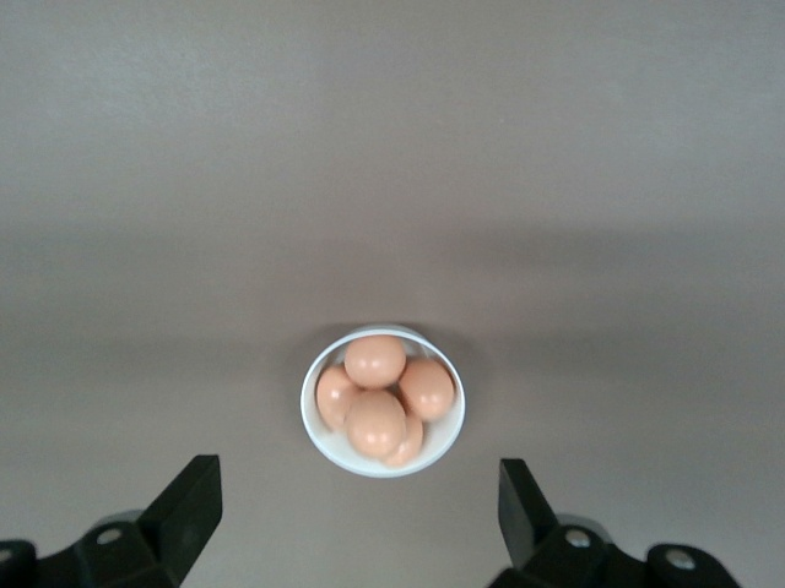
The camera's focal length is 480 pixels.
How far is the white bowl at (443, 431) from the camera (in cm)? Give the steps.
Actual size ≈ 11.5 cm
Edge pixels: (328, 457), (437, 349)
Size in the image = √((437 − 328)² + (457 − 349)²) = 153 px
Distance = focal length × actual size ÷ size in the image = 480 × 11.5 ÷ 153 = 36.1 cm
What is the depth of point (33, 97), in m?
0.324
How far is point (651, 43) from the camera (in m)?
0.314
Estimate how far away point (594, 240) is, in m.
0.353
